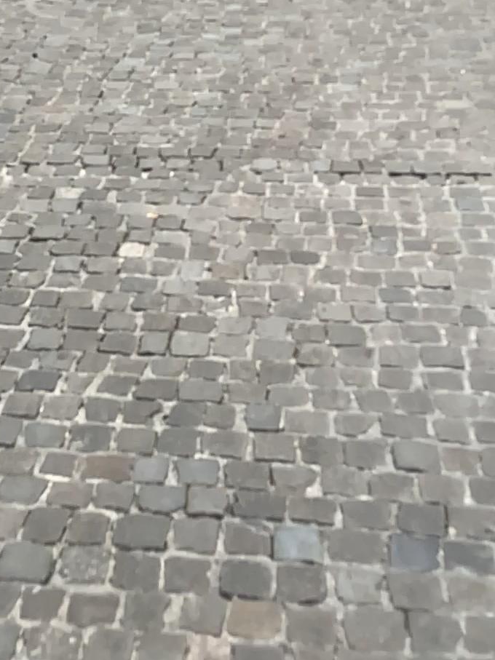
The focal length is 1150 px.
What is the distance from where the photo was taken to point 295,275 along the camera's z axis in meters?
3.21

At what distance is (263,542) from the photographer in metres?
2.23

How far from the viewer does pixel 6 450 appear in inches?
97.4

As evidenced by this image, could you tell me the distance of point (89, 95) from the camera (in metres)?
4.45

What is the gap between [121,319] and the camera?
2972 millimetres

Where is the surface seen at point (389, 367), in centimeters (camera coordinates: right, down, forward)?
(34, 9, 279)

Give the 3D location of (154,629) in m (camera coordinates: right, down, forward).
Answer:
(-0.16, 0.51, 2.02)

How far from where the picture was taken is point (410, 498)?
236 cm

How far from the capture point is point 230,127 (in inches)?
165

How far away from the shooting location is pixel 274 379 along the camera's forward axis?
2734mm

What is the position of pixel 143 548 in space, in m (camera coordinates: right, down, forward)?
(-0.20, 0.41, 2.21)

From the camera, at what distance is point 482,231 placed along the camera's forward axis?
3.46 metres
